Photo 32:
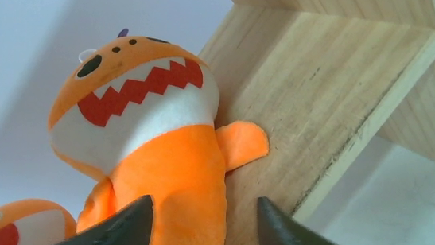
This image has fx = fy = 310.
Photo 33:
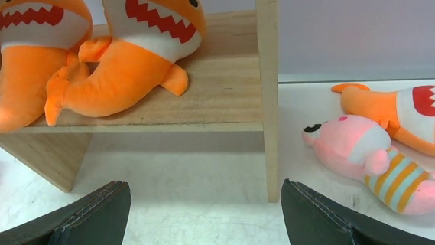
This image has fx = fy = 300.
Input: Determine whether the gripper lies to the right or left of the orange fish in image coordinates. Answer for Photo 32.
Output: Right.
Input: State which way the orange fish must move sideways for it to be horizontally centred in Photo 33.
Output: Right.
